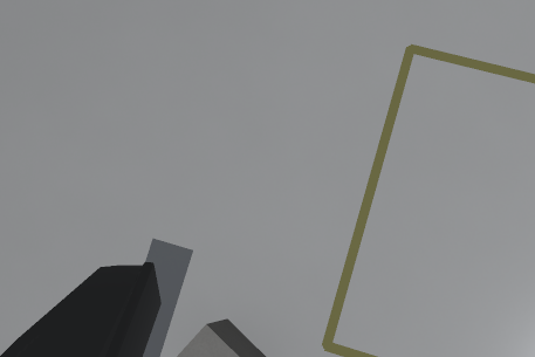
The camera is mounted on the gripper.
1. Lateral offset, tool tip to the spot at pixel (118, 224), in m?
left: 0.093
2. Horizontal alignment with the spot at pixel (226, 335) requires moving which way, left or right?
left
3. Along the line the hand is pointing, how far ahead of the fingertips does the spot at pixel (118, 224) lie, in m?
0.134
